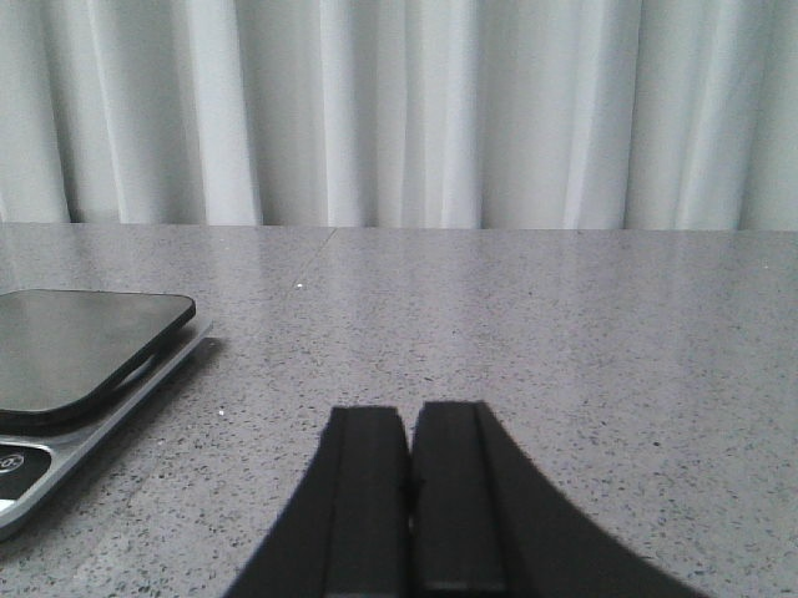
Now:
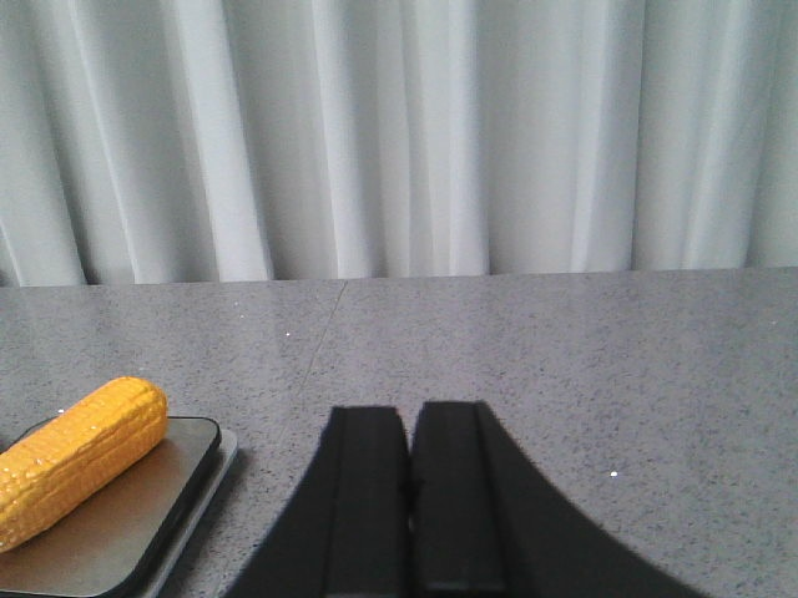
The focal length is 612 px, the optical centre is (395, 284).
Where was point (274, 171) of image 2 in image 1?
[270, 115]
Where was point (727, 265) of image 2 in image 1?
[720, 227]
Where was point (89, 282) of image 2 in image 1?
[73, 220]
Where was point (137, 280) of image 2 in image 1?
[123, 220]
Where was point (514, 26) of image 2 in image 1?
out of view
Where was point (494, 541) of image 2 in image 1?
on the gripper
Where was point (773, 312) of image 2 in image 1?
[765, 262]
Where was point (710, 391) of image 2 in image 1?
[700, 314]
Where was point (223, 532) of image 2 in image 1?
[190, 396]
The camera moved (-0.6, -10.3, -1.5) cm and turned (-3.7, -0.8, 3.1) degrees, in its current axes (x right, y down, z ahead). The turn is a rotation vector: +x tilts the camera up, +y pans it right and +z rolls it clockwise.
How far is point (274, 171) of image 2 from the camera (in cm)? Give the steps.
Match in image 1: (270, 115)
Lens distortion: small
Without the rotation = (270, 115) rotated by (3.7, 0.8, -3.1) degrees = (266, 79)
Parallax in y = 79 - 171 = -92 px
Pixels from centre = 79 - 284 = -205 px
Depth = (focal length * move down - pixels from centre * move ahead) / parallax = (612 * (-10.3) - (-205) * (-1.5)) / (-92) = (-6303.6 - 307.5) / (-92) = -6611.1 / (-92) = 71.9 cm
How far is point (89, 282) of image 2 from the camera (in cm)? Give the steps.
Match in image 1: (73, 220)
Lens distortion: small
Without the rotation = (73, 220) rotated by (3.7, 0.8, -3.1) degrees = (77, 198)
Parallax in y = 198 - 282 = -84 px
Pixels from centre = 198 - 284 = -86 px
Depth = (focal length * move down - pixels from centre * move ahead) / parallax = (612 * (-10.3) - (-86) * (-1.5)) / (-84) = (-6303.6 - 129) / (-84) = -6432.6 / (-84) = 76.6 cm
